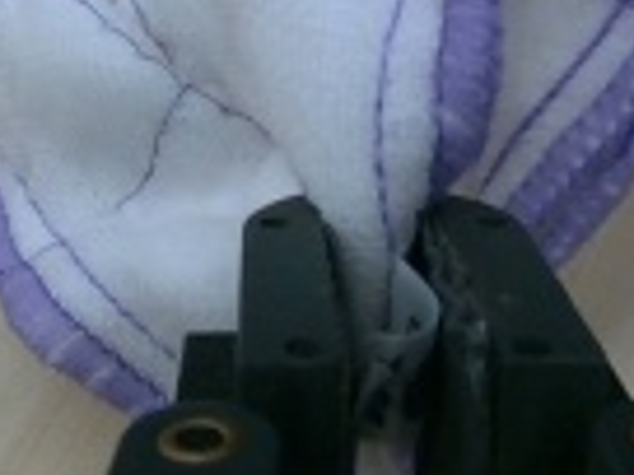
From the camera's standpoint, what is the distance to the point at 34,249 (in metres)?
0.126

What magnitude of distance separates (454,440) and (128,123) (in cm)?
5.8

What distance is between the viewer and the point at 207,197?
0.113m

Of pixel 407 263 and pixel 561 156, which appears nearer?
pixel 407 263

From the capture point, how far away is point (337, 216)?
9.7 centimetres

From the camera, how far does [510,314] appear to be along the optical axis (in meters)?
0.080

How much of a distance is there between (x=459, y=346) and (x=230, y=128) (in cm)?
4.2

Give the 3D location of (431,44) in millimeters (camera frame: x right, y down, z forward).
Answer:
(11, -19, 101)

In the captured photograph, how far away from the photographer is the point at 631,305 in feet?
0.473

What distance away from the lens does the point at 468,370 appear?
81 millimetres

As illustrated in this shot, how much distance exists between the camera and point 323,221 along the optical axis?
9.7 cm

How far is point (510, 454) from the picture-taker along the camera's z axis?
0.075 metres

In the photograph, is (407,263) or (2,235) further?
(2,235)

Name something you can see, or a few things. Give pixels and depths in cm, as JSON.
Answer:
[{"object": "purple-edged cloth", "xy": [333, 44], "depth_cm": 10.0}]

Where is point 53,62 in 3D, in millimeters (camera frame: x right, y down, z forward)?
(-33, -22, 125)

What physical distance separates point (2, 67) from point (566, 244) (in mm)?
77
